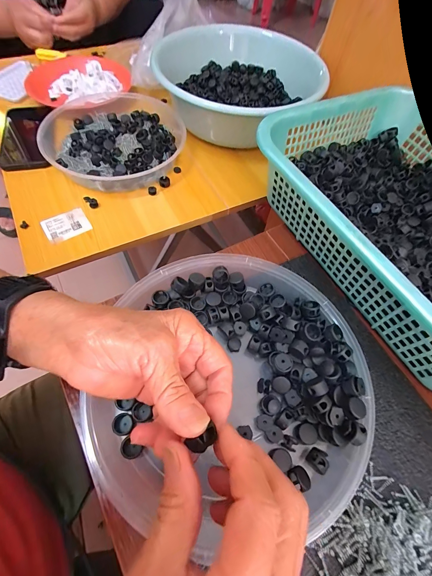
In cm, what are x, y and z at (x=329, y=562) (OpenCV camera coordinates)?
(8.4, 20.5, 20.5)

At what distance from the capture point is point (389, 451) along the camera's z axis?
24.7 cm

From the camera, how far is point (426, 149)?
0.408 metres

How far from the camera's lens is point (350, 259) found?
282mm

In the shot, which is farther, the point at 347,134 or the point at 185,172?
the point at 185,172

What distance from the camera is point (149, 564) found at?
4.62 inches

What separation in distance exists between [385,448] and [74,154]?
0.571 m

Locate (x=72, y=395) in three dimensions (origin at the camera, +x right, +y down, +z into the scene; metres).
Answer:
(-0.134, 0.100, 0.256)

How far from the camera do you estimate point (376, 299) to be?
27.8 centimetres

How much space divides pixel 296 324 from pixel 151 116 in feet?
1.580

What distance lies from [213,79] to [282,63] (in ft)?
0.473

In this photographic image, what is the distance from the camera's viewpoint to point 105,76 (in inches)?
22.22

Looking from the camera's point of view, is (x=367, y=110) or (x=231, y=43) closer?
(x=367, y=110)

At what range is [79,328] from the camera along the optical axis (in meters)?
0.167

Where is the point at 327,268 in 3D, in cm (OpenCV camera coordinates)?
(13.4, -2.3, 33.0)

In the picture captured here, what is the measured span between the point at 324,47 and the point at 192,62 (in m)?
0.252

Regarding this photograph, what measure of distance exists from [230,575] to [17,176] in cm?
55.1

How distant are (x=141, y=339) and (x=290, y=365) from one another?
0.137 metres

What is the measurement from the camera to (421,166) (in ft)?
1.344

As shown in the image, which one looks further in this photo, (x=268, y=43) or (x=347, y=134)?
(x=268, y=43)

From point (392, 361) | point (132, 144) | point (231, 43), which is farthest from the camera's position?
point (231, 43)

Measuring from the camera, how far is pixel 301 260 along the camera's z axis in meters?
0.345

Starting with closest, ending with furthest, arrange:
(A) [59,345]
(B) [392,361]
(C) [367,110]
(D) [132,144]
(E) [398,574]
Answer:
(A) [59,345] < (E) [398,574] < (B) [392,361] < (C) [367,110] < (D) [132,144]
